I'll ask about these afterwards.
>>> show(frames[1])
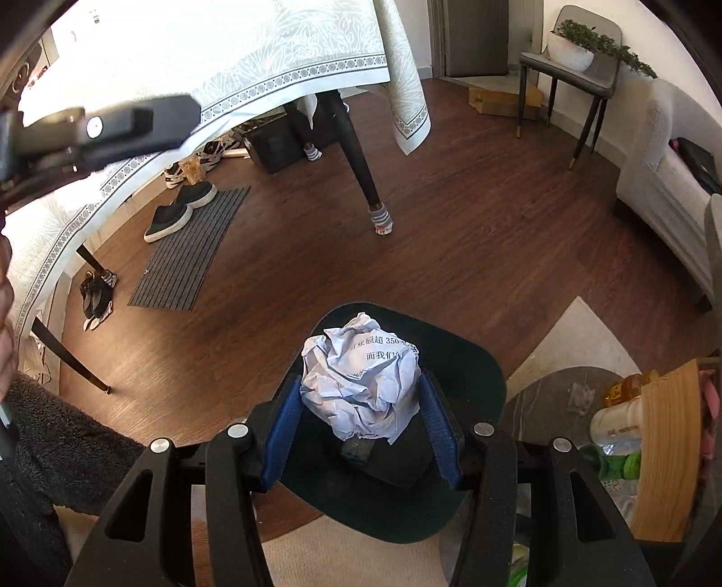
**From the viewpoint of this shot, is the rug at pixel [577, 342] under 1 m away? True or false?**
True

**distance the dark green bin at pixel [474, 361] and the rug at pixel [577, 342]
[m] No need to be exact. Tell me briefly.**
Around 0.44 m.

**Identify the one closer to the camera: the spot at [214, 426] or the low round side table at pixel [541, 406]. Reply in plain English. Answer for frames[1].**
The low round side table at pixel [541, 406], by the look of it.

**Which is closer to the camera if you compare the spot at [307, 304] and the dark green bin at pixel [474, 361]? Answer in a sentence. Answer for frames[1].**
The closer one is the dark green bin at pixel [474, 361].

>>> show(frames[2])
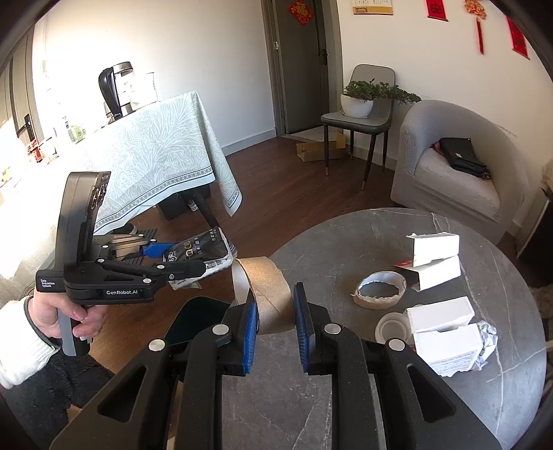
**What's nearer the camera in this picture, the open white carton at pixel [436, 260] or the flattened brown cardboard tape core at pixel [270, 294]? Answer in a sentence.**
It's the flattened brown cardboard tape core.

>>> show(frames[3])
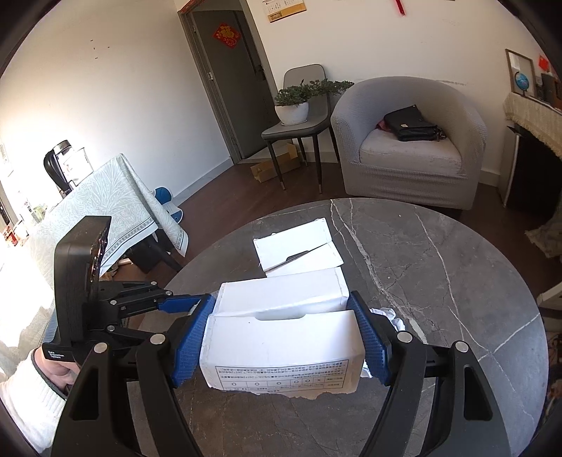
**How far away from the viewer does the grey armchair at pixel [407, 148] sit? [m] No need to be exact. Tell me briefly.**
Looks like 0.76 m.

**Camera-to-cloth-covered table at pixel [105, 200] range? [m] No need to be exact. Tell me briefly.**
0.50 m from the camera.

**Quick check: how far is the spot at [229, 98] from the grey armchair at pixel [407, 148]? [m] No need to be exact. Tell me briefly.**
Around 2.02 m, point to point.

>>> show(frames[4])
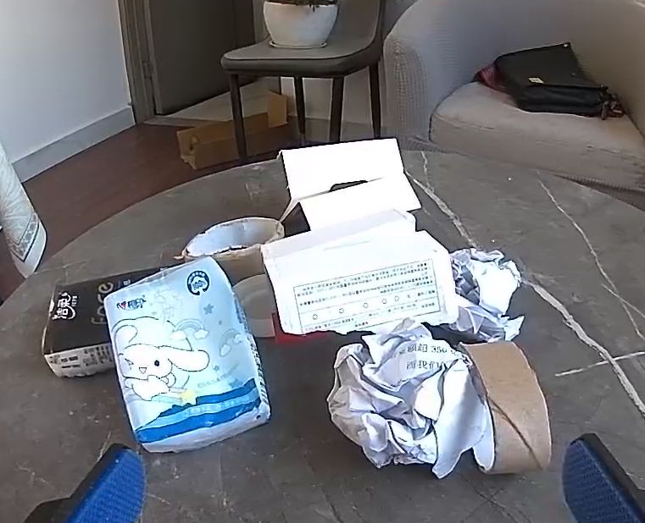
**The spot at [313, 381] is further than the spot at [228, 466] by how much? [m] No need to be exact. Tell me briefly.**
Around 0.04 m, I think.

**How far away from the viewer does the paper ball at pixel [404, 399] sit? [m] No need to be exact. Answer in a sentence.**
The paper ball at pixel [404, 399] sits about 0.17 m away.

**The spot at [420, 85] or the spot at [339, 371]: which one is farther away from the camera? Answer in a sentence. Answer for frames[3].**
That would be the spot at [420, 85].

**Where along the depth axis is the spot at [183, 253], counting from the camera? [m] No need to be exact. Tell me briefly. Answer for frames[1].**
Maybe 0.85 m.

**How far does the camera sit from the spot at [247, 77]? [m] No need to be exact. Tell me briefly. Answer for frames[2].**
1.66 m from the camera.

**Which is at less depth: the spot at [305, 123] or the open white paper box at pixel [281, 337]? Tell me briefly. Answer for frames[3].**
Should be the open white paper box at pixel [281, 337].

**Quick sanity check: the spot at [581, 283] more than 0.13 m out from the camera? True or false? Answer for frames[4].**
True

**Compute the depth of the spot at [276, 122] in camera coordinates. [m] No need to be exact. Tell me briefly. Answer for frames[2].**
Maybe 2.18 m.

